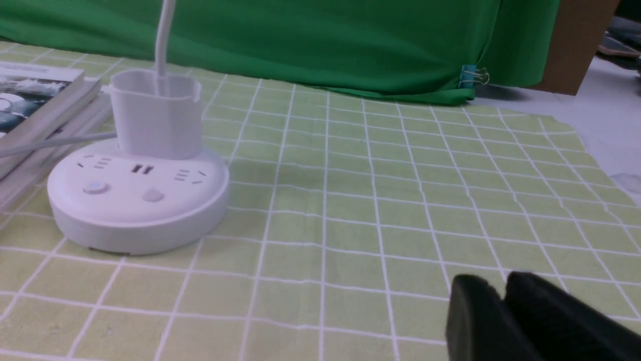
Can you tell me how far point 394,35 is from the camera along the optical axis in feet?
1.987

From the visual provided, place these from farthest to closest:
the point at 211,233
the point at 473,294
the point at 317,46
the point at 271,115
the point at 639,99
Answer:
the point at 639,99 → the point at 317,46 → the point at 271,115 → the point at 211,233 → the point at 473,294

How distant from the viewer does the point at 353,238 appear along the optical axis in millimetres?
376

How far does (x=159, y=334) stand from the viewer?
27.6cm

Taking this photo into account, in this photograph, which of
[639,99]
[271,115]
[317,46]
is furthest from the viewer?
[639,99]

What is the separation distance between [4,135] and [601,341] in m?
0.423

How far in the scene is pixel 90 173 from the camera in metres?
0.351

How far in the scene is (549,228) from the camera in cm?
42.8

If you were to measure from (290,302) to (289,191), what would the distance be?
0.434ft

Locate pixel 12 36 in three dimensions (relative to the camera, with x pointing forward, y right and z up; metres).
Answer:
(0.614, -0.417, 0.201)

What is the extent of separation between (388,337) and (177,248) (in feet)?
0.542

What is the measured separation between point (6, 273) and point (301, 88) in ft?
1.379

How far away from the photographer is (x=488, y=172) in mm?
502

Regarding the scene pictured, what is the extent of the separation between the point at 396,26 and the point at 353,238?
0.346 meters

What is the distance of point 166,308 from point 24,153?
20.8 centimetres

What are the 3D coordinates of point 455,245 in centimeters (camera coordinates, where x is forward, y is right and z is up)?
(38.7, 11.5, -5.1)

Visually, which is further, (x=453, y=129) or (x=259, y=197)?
(x=453, y=129)

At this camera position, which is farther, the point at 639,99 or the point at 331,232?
the point at 639,99

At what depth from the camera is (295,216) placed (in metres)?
0.389

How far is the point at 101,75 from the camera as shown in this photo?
57.0 cm

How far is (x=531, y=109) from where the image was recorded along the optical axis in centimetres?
68.0

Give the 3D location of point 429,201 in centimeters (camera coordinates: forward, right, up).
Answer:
(43.7, 10.5, -1.6)

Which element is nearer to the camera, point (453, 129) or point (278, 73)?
point (453, 129)
